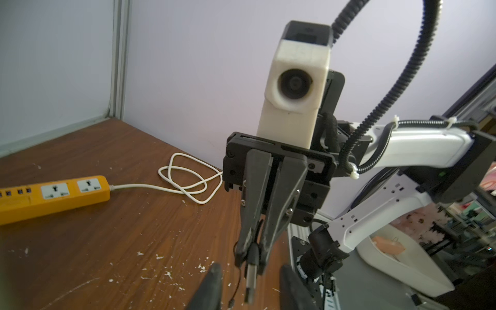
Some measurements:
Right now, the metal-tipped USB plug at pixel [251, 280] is 7 millimetres from the gripper tips.
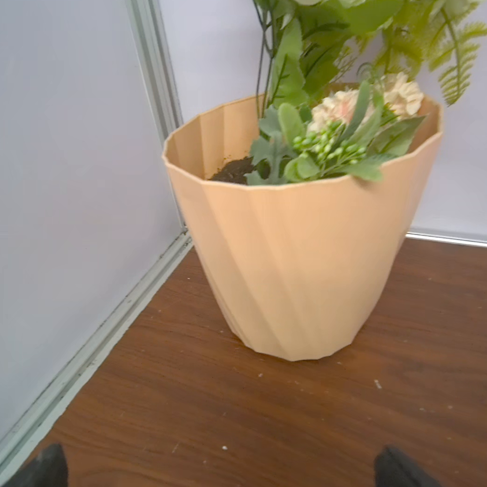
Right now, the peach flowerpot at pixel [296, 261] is 129 millimetres from the gripper tips.
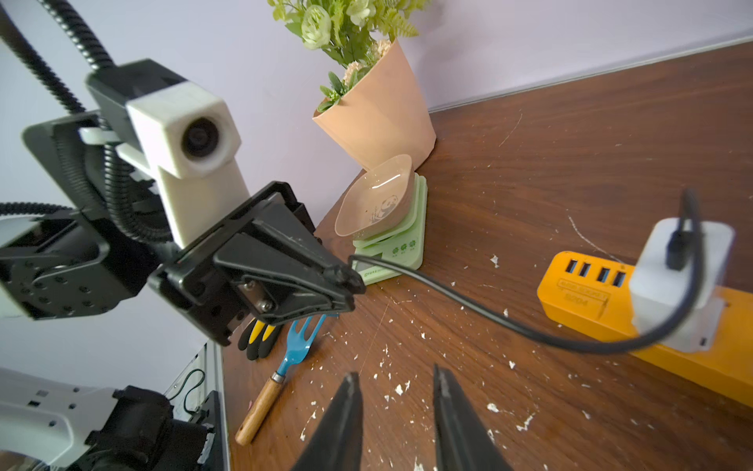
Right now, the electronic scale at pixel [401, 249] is 284 millimetres from the gripper tips.
